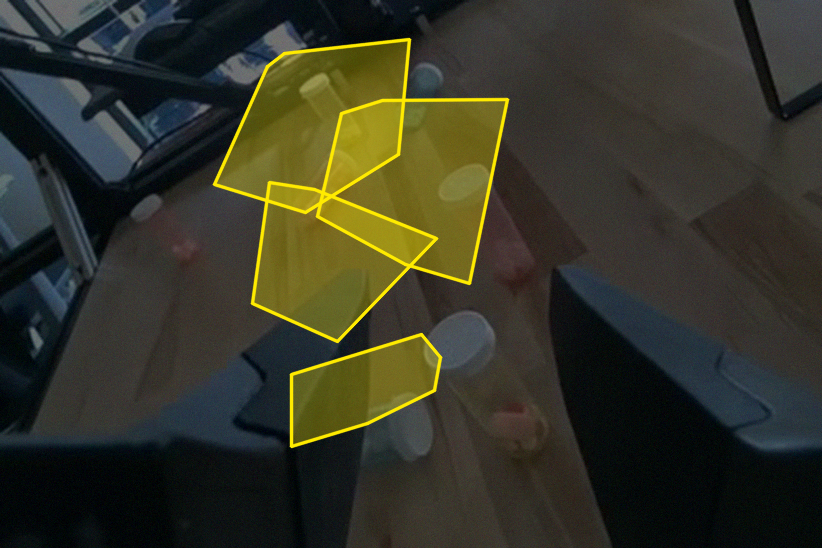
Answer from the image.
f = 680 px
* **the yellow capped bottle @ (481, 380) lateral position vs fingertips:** Right by 0.7 inches
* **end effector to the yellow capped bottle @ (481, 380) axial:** 4.4 inches
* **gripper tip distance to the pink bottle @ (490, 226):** 9.0 inches
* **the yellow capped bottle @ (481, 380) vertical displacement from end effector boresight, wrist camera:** Down by 4.0 inches
